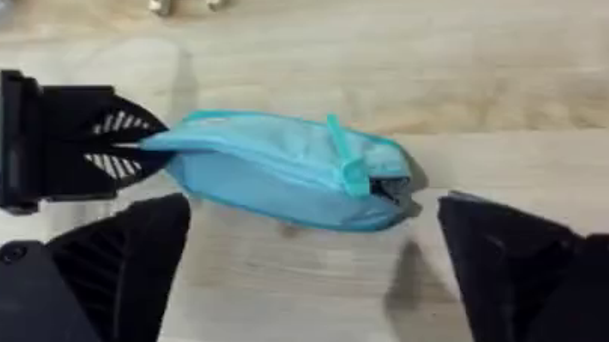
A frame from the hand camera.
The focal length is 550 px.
Give me the depth of the surface at column 148, row 41.
[A] 23.3 in
[B] 82.0 in
[C] 53.9 in
[D] 35.5 in
A
is the surface at column 391, row 38 behind the surface at column 341, row 193 depth-wise
[A] Yes
[B] No
A
Please report how much more distance separates the camera from the surface at column 160, row 184 than from the surface at column 465, row 134.
[A] 1.8 in
[B] 7.7 in
[C] 15.8 in
[D] 3.7 in
D
What distance separates the surface at column 296, row 273 from the surface at column 391, row 38?
[A] 4.0 in
[B] 8.8 in
[C] 19.2 in
[D] 42.1 in
B
How far does the camera sit from the surface at column 296, row 273?
[A] 18.4 in
[B] 34.6 in
A
